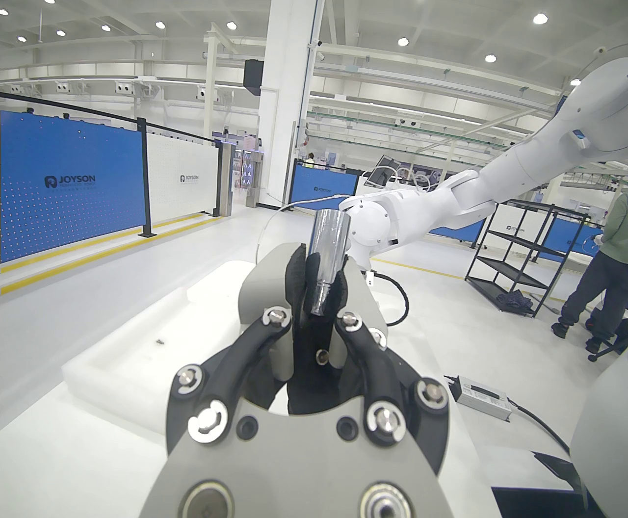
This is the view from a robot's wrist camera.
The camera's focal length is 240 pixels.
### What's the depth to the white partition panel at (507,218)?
4.238 m

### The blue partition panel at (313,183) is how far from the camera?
5.259 m

